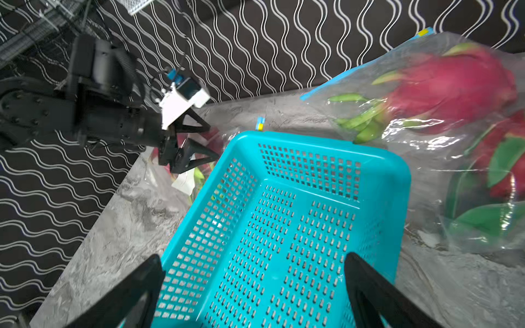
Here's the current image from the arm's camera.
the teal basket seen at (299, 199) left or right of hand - Right.
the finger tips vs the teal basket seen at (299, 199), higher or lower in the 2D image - Lower.
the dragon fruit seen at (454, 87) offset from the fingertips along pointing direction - 19.9 centimeters.
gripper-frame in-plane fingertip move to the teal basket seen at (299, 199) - Right 8.2 centimeters / down 12.8 centimeters.
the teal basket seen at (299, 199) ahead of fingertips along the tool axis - 21.7 centimeters.
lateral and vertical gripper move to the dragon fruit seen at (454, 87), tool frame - Right 26.4 centimeters / up 6.1 centimeters.
